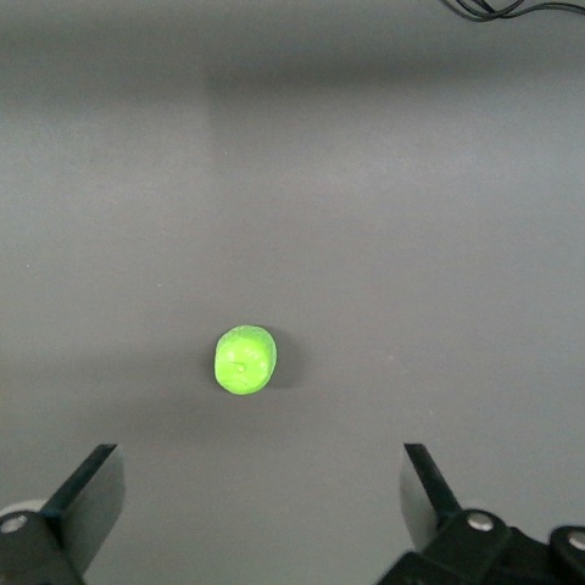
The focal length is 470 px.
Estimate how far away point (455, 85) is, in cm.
51.8
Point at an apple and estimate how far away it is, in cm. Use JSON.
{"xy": [244, 361], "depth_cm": 51.6}
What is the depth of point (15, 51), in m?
0.53
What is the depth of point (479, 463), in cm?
58.7
